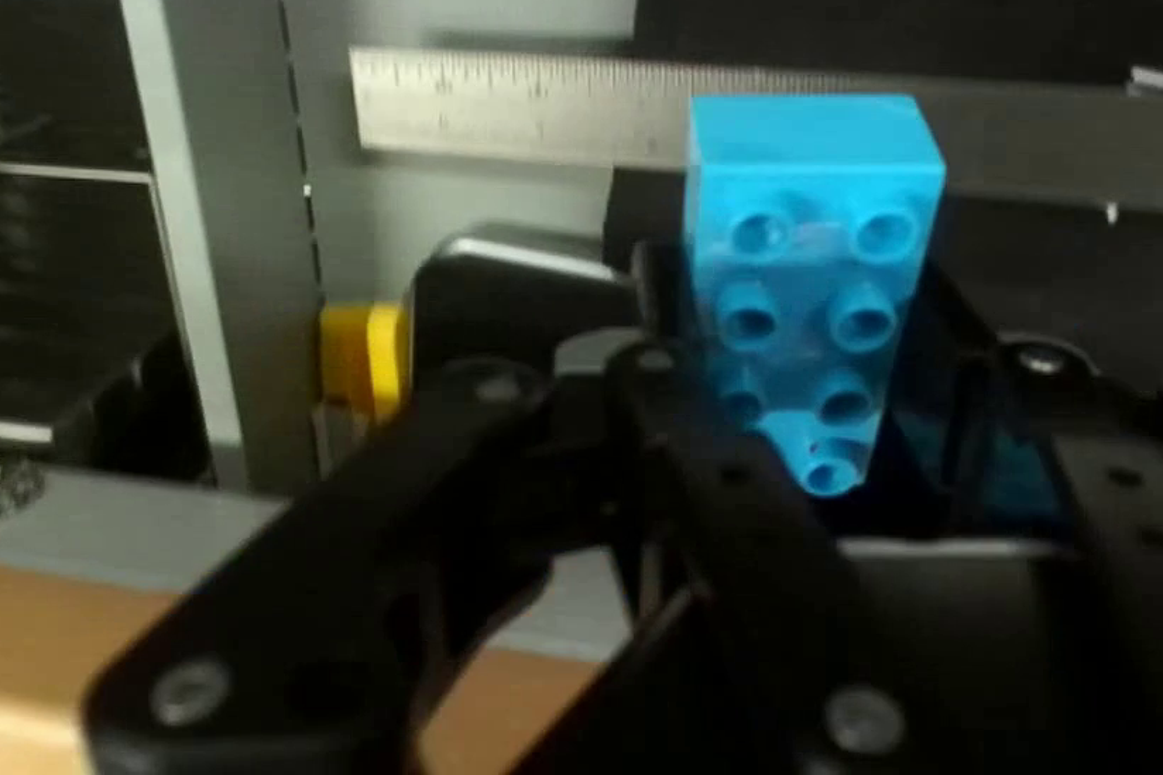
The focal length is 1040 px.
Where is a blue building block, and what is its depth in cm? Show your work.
Location: (816, 170)
Opposite edges: (692, 289), (911, 297)
Span in the image = √((911 − 692)² + (297 − 289)²) = 219 px
Actual span ≈ 3.1 cm
Depth = focal length × actual span / span in the image = 1040 × 3.1 / 219 = 14.7 cm
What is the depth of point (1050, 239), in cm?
26.2
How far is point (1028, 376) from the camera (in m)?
0.123
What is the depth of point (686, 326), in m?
0.147
